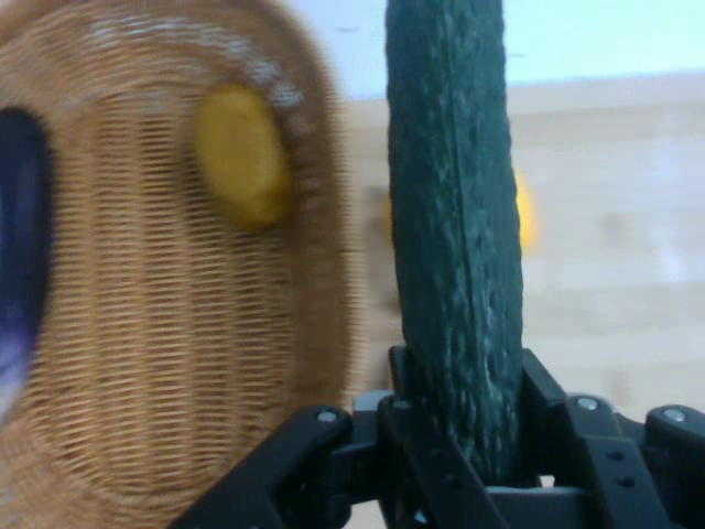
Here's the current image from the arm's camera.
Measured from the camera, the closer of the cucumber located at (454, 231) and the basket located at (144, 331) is the cucumber.
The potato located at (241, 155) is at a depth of 37.9 centimeters.
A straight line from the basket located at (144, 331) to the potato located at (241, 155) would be 12.8 centimeters long.
